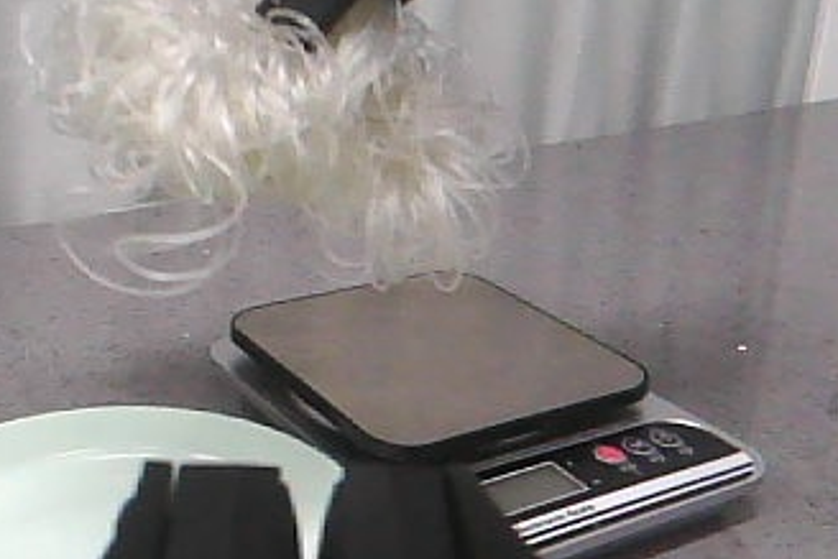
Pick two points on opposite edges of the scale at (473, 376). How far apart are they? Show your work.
Physical span ~ 20.7 cm
Edge pixels: (280, 303), (707, 516)
Span in the image = sqrt((707 - 280)**2 + (516 - 303)**2) = 477 px
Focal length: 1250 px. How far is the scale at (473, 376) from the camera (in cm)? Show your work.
Distance = focal length * physical span / span in the image = 1250 * 20.7 / 477 = 54.2 cm
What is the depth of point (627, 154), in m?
0.971
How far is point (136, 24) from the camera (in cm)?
38.8
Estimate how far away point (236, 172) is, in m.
0.393
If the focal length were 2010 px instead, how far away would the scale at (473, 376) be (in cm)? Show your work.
Distance = focal length * physical span / span in the image = 2010 * 20.7 / 477 = 87.2 cm
